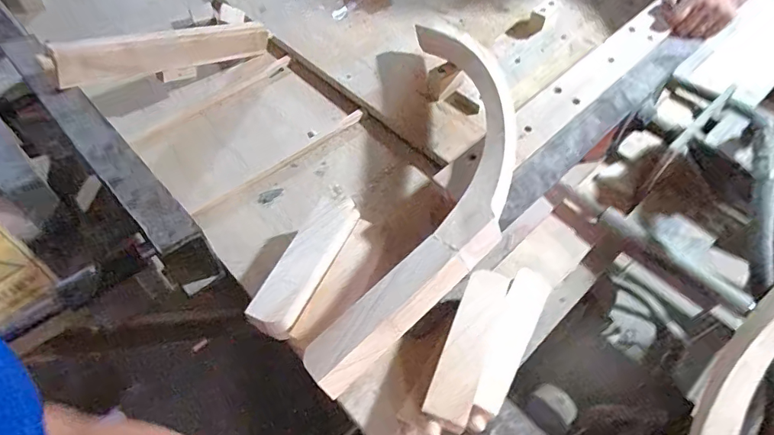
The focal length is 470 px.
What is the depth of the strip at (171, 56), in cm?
74.8
